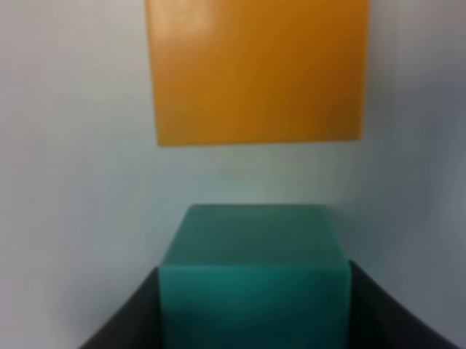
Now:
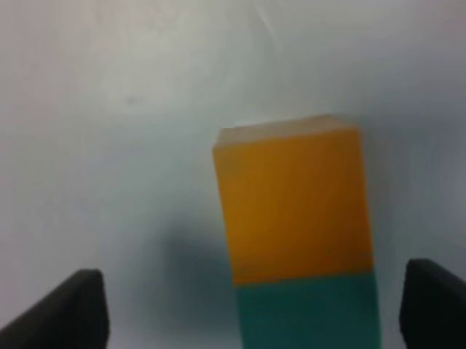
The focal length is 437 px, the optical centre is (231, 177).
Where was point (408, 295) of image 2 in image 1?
on the gripper
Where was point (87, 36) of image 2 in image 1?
out of view
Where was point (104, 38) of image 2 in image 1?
out of view
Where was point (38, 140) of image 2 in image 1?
out of view
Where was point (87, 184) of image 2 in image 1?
out of view
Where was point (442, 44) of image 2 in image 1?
out of view
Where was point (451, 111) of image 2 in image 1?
out of view
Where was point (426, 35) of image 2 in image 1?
out of view
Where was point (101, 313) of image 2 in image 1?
on the gripper
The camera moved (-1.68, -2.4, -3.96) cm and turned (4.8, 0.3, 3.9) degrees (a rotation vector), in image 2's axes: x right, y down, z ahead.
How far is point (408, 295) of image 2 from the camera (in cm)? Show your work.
Match in image 1: it moves with the camera, so can't triangulate
Estimated depth ≈ 11.4 cm
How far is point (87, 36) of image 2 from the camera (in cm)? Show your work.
Match in image 1: out of view, so can't triangulate
Estimated depth ≈ 14.7 cm
